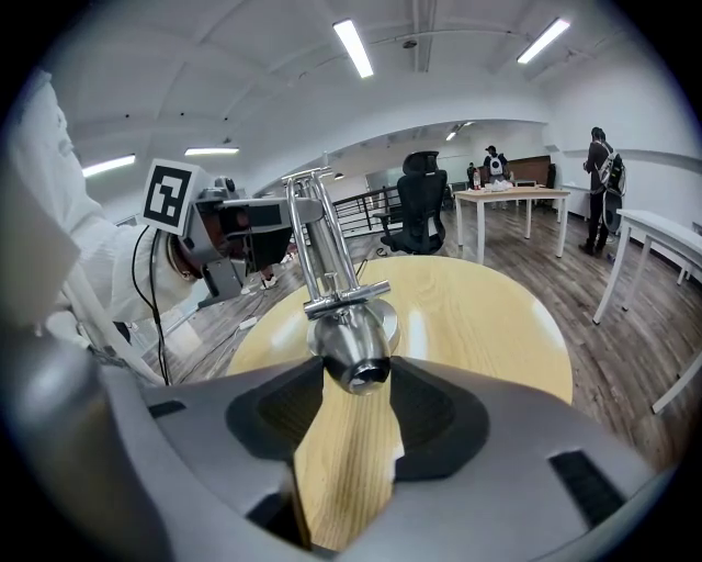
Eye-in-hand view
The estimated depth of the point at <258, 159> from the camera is 3.8m.
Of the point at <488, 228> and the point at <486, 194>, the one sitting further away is the point at <488, 228>.
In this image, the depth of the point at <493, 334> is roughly 0.2m.
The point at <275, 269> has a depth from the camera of 3.7m.
